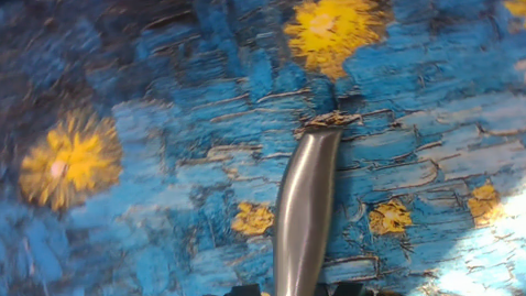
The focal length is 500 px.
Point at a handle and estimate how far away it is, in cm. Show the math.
Location: (305, 201)
Endpoints: (276, 215), (330, 221)
Apparent size = √((330 − 276)² + (221 − 215)²) = 54 px
Actual size ≈ 3.0 cm
Distance from the camera = focal length × actual size / apparent size = 500 × 3.0 / 54 = 27.8 cm
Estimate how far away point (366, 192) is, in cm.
29.0
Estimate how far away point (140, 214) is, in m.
0.297
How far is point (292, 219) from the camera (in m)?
0.276
